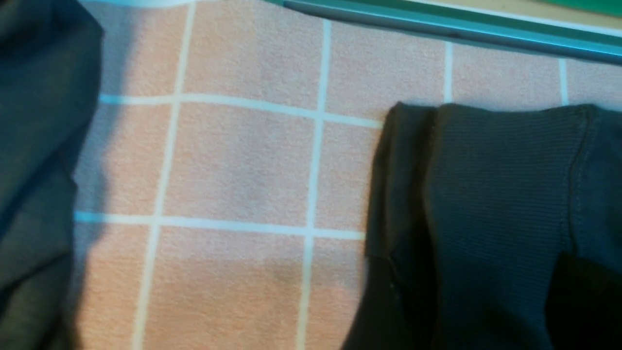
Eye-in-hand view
**Do you have the tablecloth in sight?**
Yes

